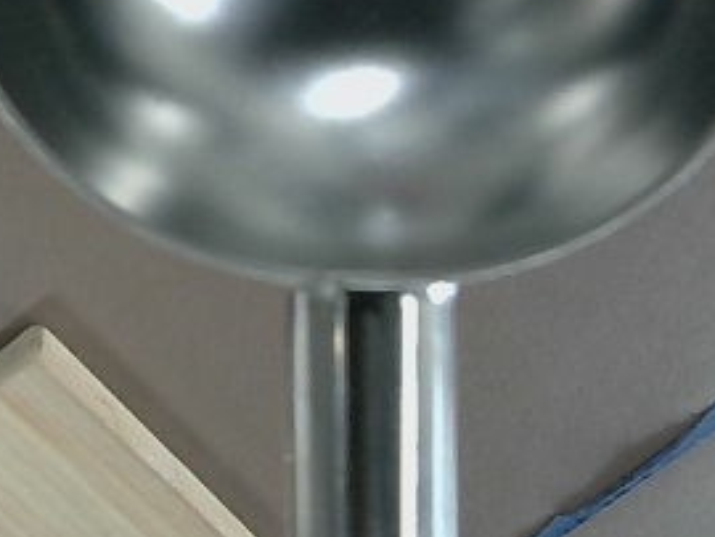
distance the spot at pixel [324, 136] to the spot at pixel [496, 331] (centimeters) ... 29.8
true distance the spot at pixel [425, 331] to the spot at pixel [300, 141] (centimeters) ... 2.2
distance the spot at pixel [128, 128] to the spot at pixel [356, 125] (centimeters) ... 2.3
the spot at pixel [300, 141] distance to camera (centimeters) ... 12.0
